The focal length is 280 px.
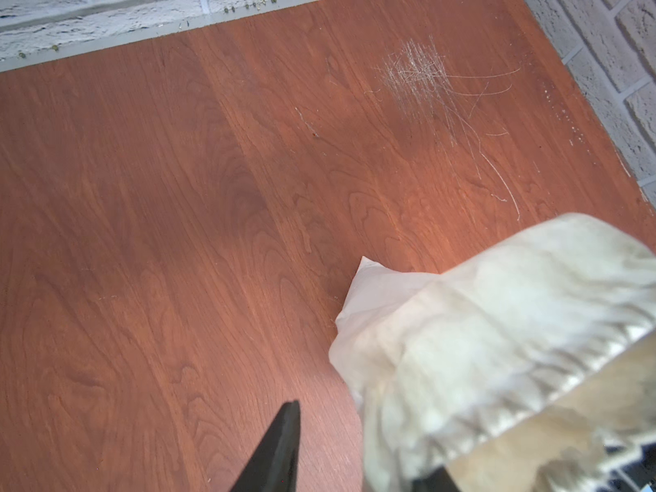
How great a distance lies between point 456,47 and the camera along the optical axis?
464mm

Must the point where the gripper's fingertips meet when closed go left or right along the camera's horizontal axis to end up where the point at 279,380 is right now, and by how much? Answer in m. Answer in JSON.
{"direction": "left", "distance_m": 0.060}

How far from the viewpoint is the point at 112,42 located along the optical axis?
395mm

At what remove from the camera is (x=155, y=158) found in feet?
1.187

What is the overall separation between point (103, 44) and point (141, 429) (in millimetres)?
451

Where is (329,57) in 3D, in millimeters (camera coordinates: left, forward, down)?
(-4, 430, -269)

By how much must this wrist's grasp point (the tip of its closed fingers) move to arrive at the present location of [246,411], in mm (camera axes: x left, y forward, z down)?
(95, 211, 118)

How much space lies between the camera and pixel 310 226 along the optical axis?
36.3 cm

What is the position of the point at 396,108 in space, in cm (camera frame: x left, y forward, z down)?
(-10.6, 42.2, -19.6)

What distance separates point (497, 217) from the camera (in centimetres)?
39.9

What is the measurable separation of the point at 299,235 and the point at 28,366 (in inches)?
11.89

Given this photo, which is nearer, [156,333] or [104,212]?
[156,333]

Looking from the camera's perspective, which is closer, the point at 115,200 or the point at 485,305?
the point at 485,305

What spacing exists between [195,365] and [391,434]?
0.981 feet

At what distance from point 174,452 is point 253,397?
8.9cm

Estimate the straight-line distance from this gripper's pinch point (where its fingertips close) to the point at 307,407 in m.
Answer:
0.251

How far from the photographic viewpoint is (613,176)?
0.442 m

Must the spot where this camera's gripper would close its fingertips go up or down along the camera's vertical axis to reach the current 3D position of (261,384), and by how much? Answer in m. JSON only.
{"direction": "down", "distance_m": 0.093}

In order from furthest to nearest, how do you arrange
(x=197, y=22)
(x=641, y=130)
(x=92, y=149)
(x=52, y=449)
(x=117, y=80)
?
(x=641, y=130)
(x=197, y=22)
(x=117, y=80)
(x=92, y=149)
(x=52, y=449)

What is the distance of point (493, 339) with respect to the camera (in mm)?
76

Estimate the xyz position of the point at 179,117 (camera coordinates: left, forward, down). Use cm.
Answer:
(19.2, 37.9, -15.6)

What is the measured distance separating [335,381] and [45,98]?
478mm

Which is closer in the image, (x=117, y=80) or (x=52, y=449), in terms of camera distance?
(x=52, y=449)

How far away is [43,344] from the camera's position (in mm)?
302

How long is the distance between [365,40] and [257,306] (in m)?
0.416

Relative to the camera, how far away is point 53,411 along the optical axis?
0.289 m

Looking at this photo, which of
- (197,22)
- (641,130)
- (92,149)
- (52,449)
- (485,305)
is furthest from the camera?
(641,130)
